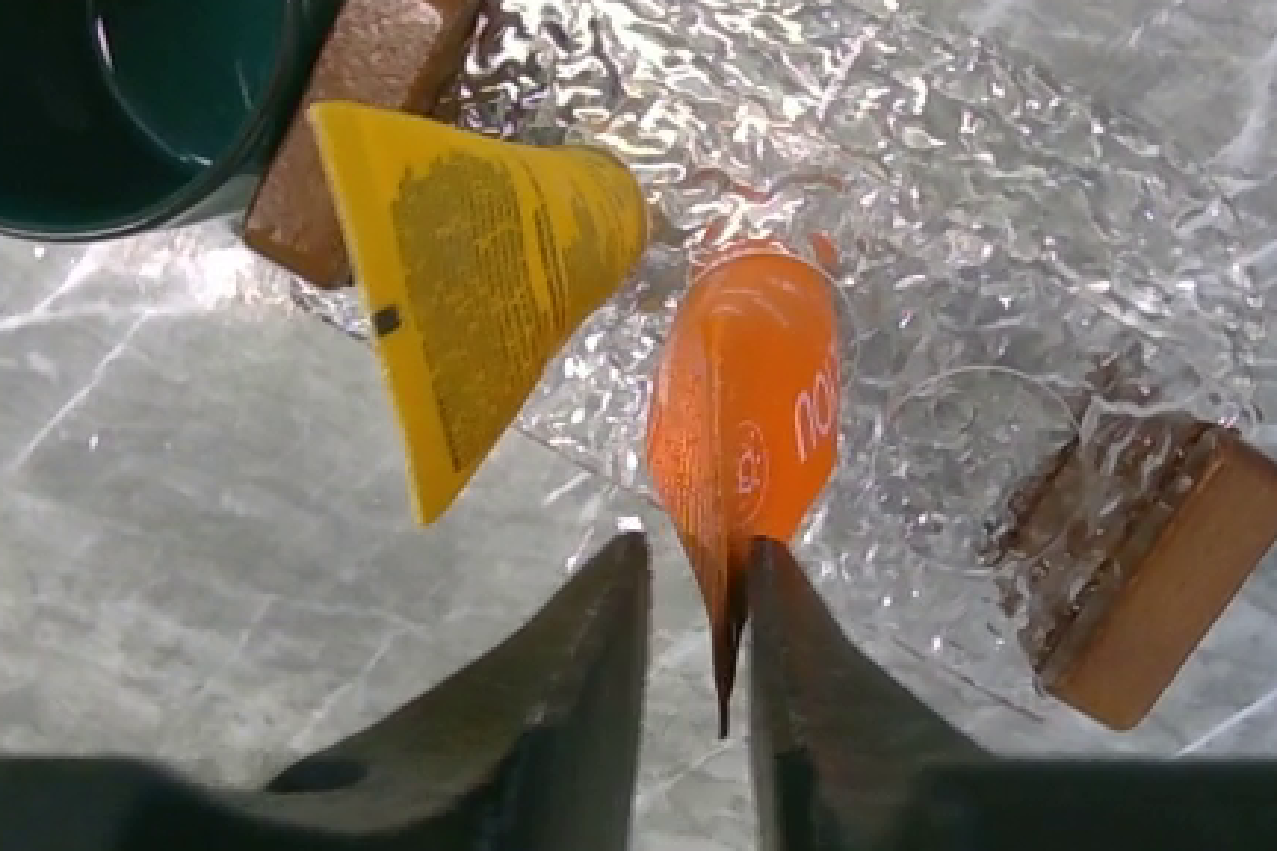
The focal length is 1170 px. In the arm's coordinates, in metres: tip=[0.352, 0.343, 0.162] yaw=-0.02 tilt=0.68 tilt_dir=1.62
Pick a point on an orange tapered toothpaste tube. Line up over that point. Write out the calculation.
Orange tapered toothpaste tube: at (743, 429)
Where the gripper would land: (749, 383)
Offset right in the picture ≈ 0.007 m
Offset up in the picture ≈ 0.016 m (as if seen from straight overhead; perspective puts the point's pixel below the landing spot)
Picture right, in the arm's axes = (cos(yaw), sin(yaw)) = (cos(-0.02), sin(-0.02)) = (1.000, -0.020)
Picture up, in the arm's axes = (-sin(yaw), cos(yaw)) = (0.020, 1.000)
Move = offset right × picture right + offset up × picture up = 0.007 × (1.000, -0.020) + 0.016 × (0.020, 1.000) = (0.007, 0.016) m
New position = tip + move = (0.352, 0.343) + (0.007, 0.016) = (0.359, 0.359) m
Length of the move = √(0.007² + 0.016²) = 0.017 m
Lined up to begin with (within 0.02 m)? 0.017 < 0.02, so yes
